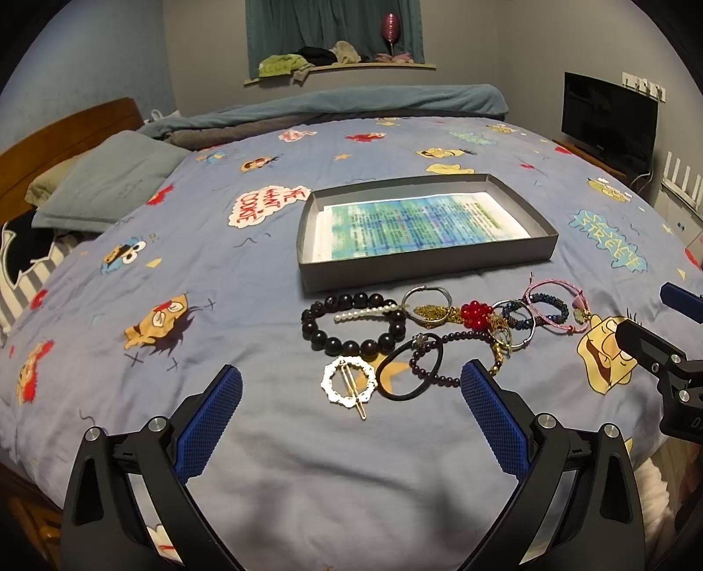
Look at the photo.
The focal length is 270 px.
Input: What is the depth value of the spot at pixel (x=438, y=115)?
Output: 101cm
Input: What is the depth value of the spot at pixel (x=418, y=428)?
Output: 17cm
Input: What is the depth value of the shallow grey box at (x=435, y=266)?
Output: 26cm
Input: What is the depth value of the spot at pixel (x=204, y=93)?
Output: 160cm
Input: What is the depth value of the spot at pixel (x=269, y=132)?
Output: 98cm
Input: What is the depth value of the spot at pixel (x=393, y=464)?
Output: 15cm
